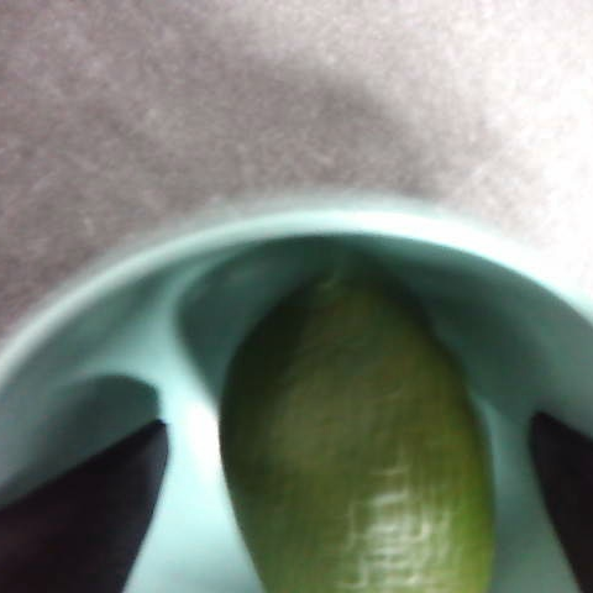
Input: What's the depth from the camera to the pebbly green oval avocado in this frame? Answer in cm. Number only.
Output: 9.0
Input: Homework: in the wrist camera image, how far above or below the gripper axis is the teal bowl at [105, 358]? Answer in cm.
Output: 2.1 up
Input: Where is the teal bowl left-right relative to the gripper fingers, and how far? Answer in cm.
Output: 5.0 left
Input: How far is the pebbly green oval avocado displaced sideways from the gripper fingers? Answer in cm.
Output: 0.1 left
